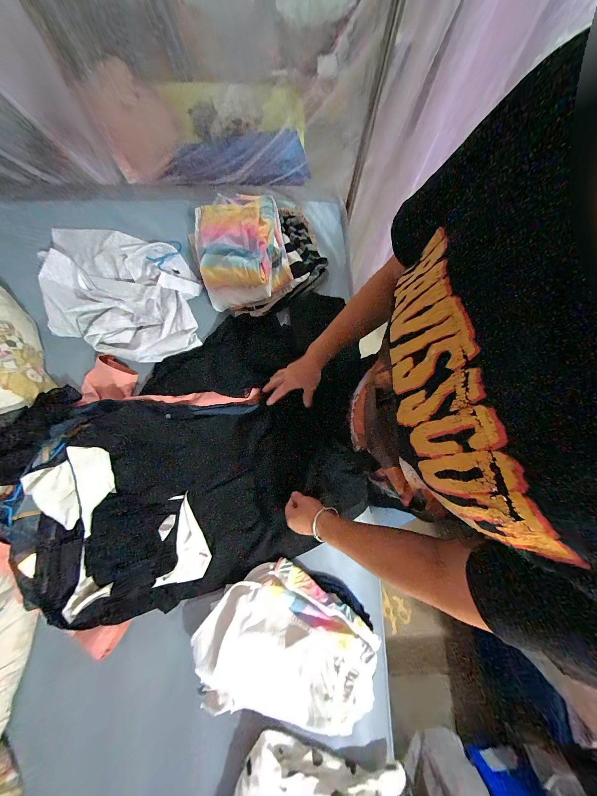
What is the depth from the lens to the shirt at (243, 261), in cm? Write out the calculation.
Opposite edges: (222, 198), (247, 308)
True size across the view ≈ 29.1 cm
Size in pixels = √((247 − 222)² + (308 − 198)²) = 113 px
Focal length ≈ 260 px
Distance = focal length × true size ÷ size in pixels = 260 × 29.1 ÷ 113 = 67.0 cm
